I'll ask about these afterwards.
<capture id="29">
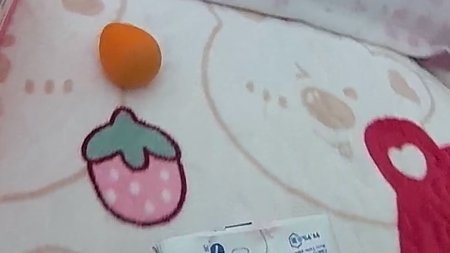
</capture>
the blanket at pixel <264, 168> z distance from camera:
31.4 centimeters.
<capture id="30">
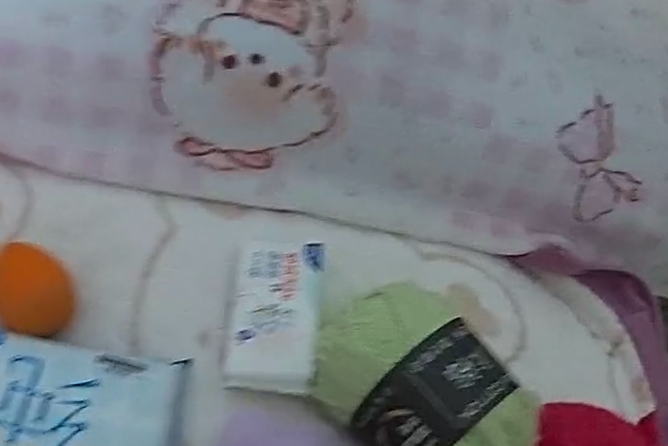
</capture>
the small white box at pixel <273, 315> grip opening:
4.5 centimeters.
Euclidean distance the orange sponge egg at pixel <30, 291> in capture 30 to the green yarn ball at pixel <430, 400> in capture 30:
18.4 centimeters.
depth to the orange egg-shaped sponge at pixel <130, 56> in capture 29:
29.6 centimeters.
